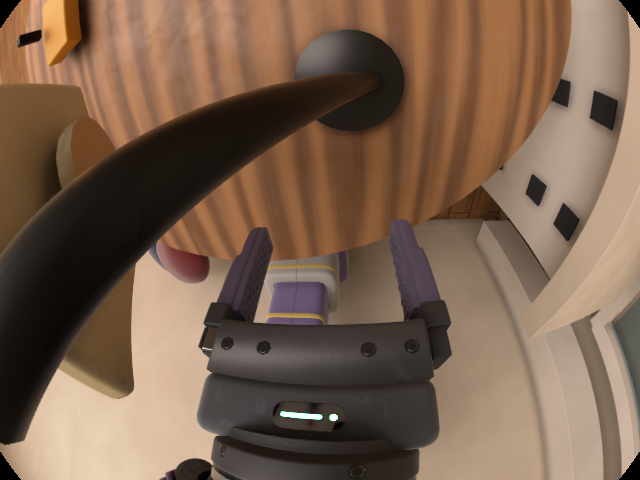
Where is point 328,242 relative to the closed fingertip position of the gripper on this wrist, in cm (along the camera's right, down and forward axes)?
(0.8, 0.7, 21.9)

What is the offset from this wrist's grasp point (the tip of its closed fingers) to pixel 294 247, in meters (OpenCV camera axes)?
(-0.045, 0.015, 0.231)

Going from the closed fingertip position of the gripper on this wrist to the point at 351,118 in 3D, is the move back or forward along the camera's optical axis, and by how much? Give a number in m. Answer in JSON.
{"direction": "forward", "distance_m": 0.084}

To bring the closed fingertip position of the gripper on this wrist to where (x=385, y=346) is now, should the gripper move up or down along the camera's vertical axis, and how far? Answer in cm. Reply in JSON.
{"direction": "down", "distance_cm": 3.4}

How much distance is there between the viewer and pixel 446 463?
0.381 metres

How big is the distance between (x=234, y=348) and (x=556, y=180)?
1.949ft

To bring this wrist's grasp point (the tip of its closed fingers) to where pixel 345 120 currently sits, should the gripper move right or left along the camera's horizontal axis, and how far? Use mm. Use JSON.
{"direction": "right", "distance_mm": 21}

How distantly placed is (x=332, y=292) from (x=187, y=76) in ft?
1.874

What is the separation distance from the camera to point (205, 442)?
1.636ft

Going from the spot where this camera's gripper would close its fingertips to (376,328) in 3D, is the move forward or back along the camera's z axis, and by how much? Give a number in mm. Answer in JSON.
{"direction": "back", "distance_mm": 65}

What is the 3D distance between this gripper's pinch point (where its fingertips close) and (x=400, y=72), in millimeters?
186

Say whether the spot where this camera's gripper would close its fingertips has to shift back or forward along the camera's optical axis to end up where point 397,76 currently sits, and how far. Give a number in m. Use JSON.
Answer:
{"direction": "forward", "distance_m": 0.050}

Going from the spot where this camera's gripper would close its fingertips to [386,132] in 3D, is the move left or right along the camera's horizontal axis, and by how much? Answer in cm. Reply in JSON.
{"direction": "right", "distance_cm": 6.9}

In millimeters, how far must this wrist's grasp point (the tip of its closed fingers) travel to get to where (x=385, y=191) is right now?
183

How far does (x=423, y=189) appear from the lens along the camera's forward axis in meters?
0.277

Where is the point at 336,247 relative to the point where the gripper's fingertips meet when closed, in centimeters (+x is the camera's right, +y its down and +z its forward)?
(2.0, 1.5, 22.5)

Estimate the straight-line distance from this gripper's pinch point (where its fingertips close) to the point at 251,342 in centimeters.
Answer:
7.8

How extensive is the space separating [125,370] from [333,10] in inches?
11.92

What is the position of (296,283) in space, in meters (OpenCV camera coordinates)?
(-0.061, 0.113, 0.592)

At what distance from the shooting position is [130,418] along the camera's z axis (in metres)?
0.512
